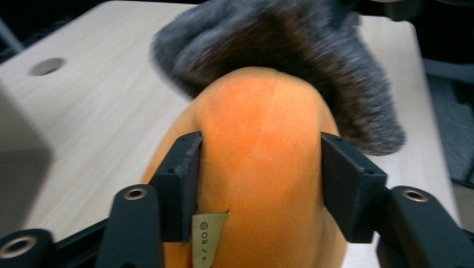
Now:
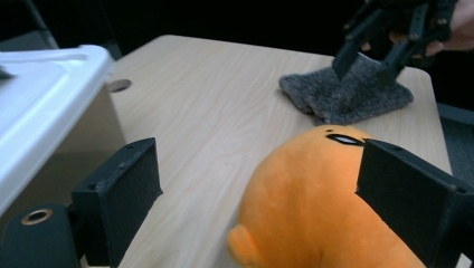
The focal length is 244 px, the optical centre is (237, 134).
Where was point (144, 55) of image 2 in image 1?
[84, 26]
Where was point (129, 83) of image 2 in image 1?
[61, 62]
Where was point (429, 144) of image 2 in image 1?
[412, 107]
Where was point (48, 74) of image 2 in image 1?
out of view
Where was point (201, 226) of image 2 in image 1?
hidden
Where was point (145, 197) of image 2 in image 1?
on the gripper
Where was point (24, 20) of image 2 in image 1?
out of view
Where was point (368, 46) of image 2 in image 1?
out of view
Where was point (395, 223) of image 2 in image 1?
on the gripper
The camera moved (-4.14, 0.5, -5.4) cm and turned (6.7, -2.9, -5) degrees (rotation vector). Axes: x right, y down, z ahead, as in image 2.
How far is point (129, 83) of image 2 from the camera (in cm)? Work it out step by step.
Same point in image 1: (61, 62)
Lens distortion: small
With the camera's turn undone = (61, 62) rotated by (-6.7, 2.9, 5) degrees = (89, 80)
Parallax in x = 89 - 129 = -40 px
Pixels from centre = 89 - 237 = -148 px
Depth = (focal length × move right - pixels from centre × move ahead) / parallax = (244 × (-4.14) - (-148) × (-5.4)) / (-40) = (-1010.16 - 799.2) / (-40) = -1809.36 / (-40) = 45.2 cm
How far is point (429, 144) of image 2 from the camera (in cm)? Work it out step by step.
Same point in image 1: (412, 107)
Lens distortion: small
With the camera's turn undone = (412, 107) rotated by (-6.7, 2.9, 5) degrees = (431, 152)
Parallax in y = 152 - 144 = 8 px, too small to triangulate
Estimated depth ≈ 30.2 cm
